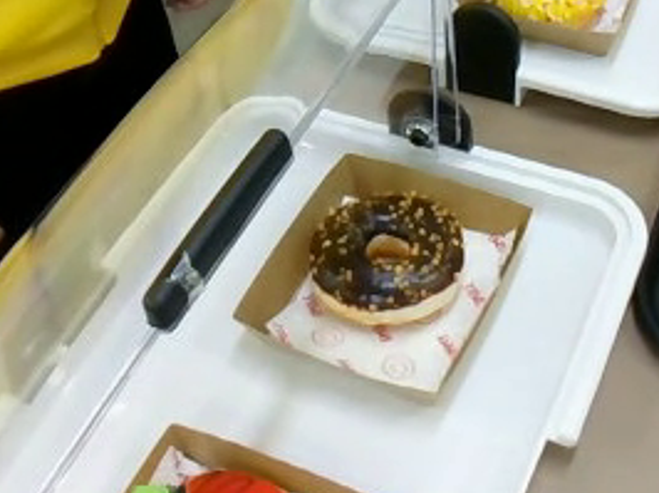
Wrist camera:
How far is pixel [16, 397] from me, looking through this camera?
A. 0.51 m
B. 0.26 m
A
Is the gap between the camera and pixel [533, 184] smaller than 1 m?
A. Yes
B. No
A
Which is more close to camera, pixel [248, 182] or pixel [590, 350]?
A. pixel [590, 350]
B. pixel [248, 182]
B
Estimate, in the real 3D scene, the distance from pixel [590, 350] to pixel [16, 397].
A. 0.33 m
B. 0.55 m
A
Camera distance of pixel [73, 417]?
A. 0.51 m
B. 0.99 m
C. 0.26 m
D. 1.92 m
A
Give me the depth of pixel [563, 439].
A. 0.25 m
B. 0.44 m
B
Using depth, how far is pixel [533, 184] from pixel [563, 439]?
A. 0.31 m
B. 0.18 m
B
